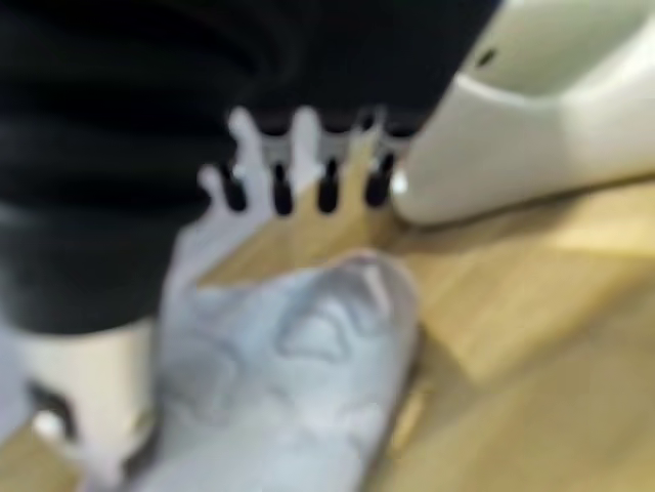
Query: Looking at this photo, what's the depth of point column 421, row 388? [centimetres]
Result: about 13 centimetres
Query: Looking at this photo, what's the depth of point column 529, row 326? [centimetres]
Result: about 13 centimetres
Query: Looking at this photo, what's the depth of point column 387, row 114? [centimetres]
Result: about 8 centimetres
Query: Looking at this photo, what's the depth of point column 27, row 321? [centimetres]
Result: about 7 centimetres
Query: Looking at this photo, what's the depth of point column 389, row 31? [centimetres]
Result: about 6 centimetres
Query: Looking at this photo, what's the depth of point column 178, row 168? [centimetres]
Result: about 7 centimetres
